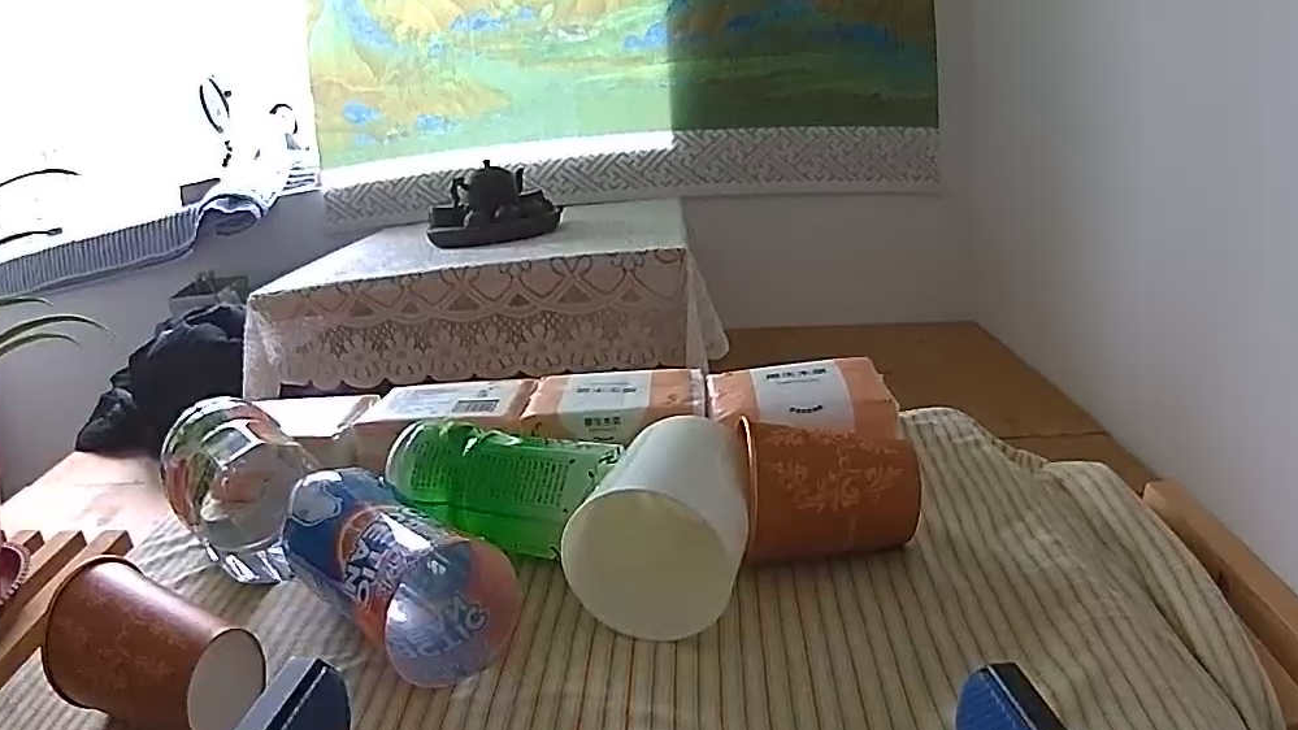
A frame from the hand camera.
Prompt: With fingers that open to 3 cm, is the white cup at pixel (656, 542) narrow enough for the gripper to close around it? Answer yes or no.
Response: no

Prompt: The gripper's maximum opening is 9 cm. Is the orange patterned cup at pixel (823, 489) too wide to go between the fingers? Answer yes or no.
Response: no

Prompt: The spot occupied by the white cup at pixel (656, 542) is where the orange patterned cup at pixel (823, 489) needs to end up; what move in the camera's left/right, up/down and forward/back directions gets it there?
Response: 7.8 cm to the left, then 2.0 cm down, then 3.6 cm back

